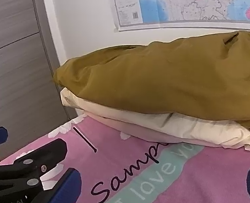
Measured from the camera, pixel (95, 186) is 273 mm away.
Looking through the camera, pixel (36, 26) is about 1225 mm away.
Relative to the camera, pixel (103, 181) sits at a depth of 278 mm.
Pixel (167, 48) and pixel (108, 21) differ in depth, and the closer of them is pixel (167, 48).
